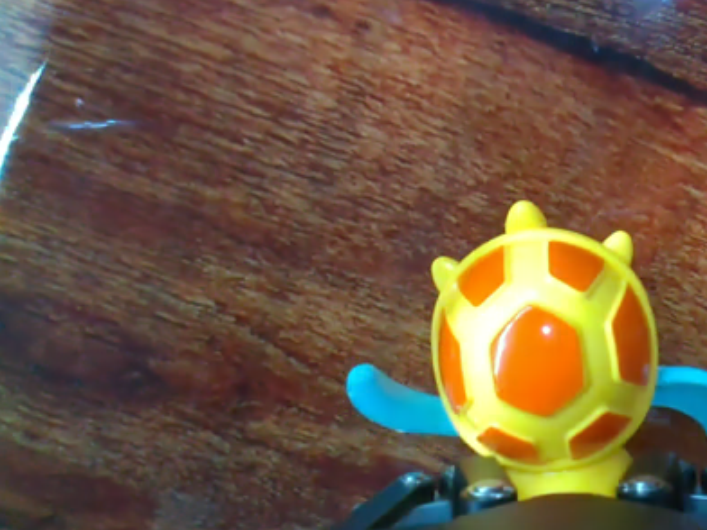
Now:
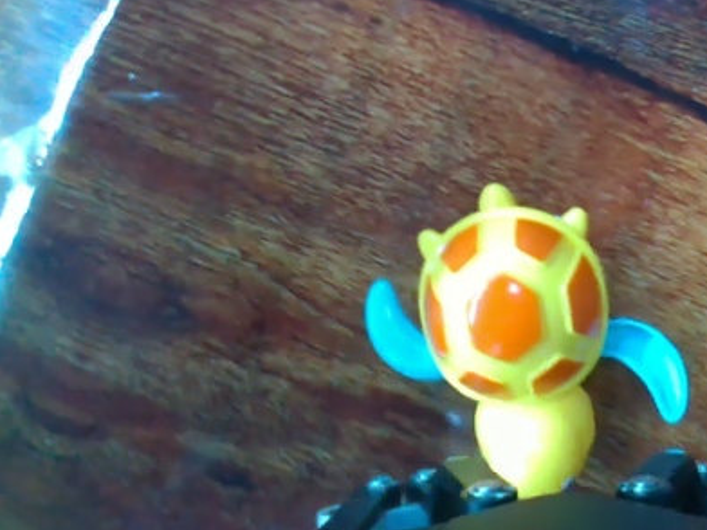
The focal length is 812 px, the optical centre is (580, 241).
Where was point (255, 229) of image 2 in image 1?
[231, 275]
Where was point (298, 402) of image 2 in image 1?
[291, 476]
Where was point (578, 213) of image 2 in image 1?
[619, 235]
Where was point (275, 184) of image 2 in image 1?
[252, 222]
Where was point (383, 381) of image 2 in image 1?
[390, 447]
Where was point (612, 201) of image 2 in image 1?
[647, 223]
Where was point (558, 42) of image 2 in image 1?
[576, 41]
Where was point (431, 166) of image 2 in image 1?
[436, 192]
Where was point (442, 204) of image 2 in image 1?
[451, 236]
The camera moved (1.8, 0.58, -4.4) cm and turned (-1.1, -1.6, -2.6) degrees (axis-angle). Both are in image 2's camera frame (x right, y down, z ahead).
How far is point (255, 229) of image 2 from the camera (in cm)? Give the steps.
In image 1: (231, 275)
Lens distortion: small
With the camera's turn undone = (231, 275) rotated by (1.1, 1.6, 2.6) degrees = (257, 244)
Parallax in y = 244 − 229 = 15 px
Pixels from centre = 244 − 241 = 3 px
Depth = (focal length × move down − pixels from centre × move ahead) ÷ parallax = (812 × 0.58 − 3 × (-4.4)) ÷ 15 = (470.96 − (-13.2)) ÷ 15 = 484.16 ÷ 15 = 32.3 cm
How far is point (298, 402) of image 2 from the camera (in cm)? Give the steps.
In image 1: (291, 476)
Lens distortion: small
With the camera's turn undone = (291, 476) rotated by (1.1, 1.6, 2.6) degrees = (308, 444)
Parallax in y = 444 − 402 = 42 px
Pixels from centre = 444 − 241 = 203 px
Depth = (focal length × move down − pixels from centre × move ahead) ÷ parallax = (812 × 0.58 − 203 × (-4.4)) ÷ 42 = (470.96 − (-893.2)) ÷ 42 = 1364.16 ÷ 42 = 32.5 cm
